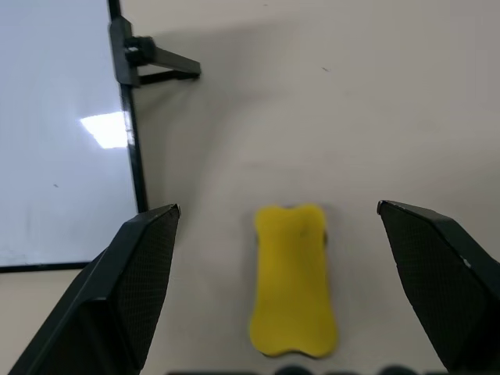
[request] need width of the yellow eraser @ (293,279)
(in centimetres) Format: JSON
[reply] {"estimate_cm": 4}
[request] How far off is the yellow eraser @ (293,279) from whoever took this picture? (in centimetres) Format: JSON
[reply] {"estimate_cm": 16}
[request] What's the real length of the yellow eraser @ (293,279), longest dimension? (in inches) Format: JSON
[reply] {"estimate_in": 3}
